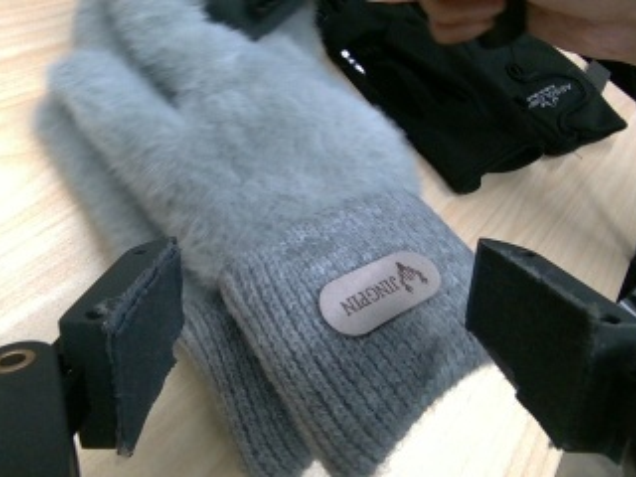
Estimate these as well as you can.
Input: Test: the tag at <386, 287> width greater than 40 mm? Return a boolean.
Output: False
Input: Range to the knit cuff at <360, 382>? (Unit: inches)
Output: 4.6 in
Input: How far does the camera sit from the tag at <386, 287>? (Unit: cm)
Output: 12.8 cm
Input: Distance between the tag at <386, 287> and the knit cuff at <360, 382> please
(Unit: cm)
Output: 2.9 cm
